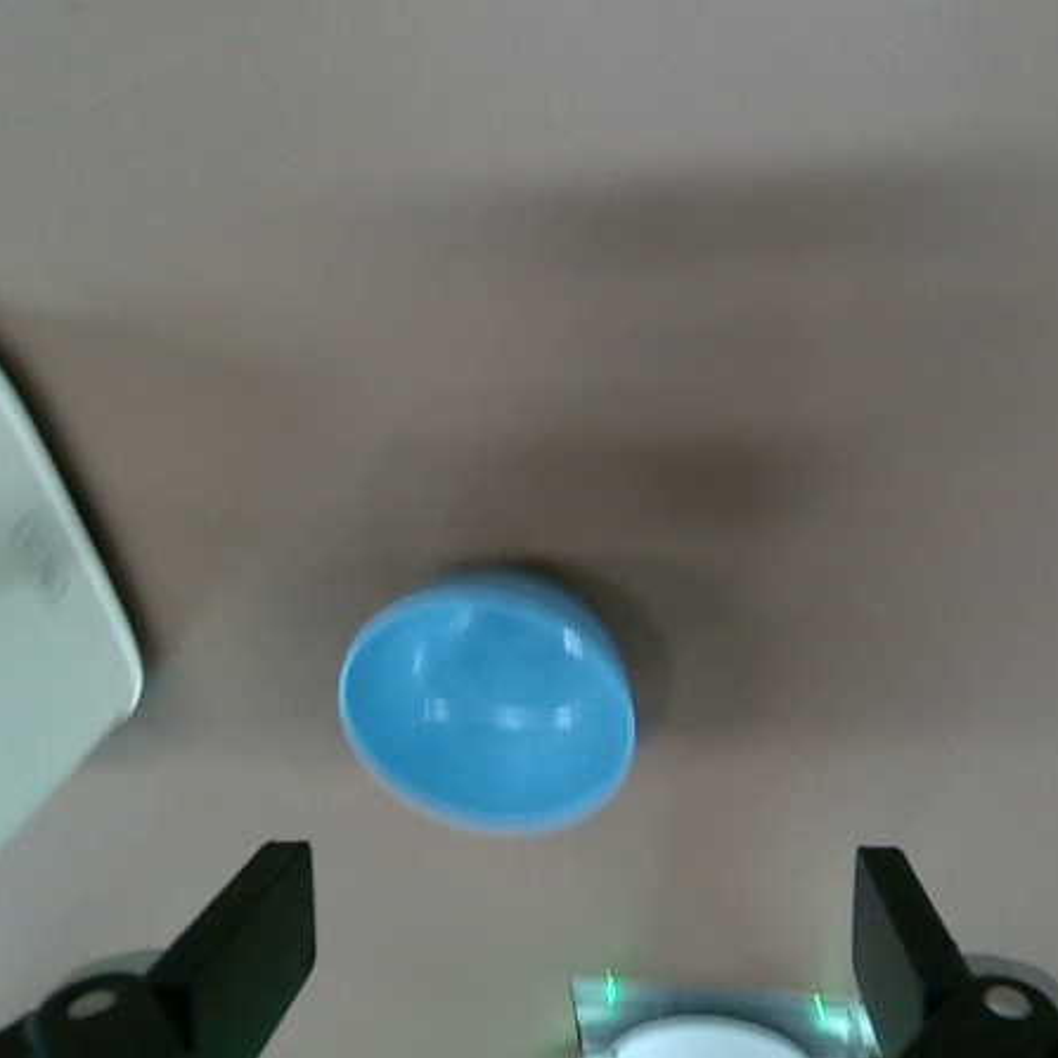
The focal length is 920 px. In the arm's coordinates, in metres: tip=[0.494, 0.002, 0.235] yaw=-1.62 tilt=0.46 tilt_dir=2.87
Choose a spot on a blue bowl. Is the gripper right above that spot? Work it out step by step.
Blue bowl: at (484, 687)
Going straight down, the gripper lands at: (681, 362)
Gap right in the image ≈ -0.101 m
Gap up in the image ≈ -0.172 m
Image right, in the arm's axes = (cos(yaw), sin(yaw)) = (cos(-1.62), sin(-1.62)) = (-0.049, -0.999)
Image up, in the arm's axes = (-sin(yaw), cos(yaw)) = (0.999, -0.049)
Move = gap right × image right + gap up × image up = -0.101 × (-0.049, -0.999) + (-0.172) × (0.999, -0.049) = (-0.167, 0.109) m
New position = tip + move = (0.494, 0.002) + (-0.167, 0.109) = (0.327, 0.111) m
Distance to move = √((-0.167)² + 0.109²) = 0.199 m
Lined up (within 0.02 m)? 0.199 ≥ 0.02, so no
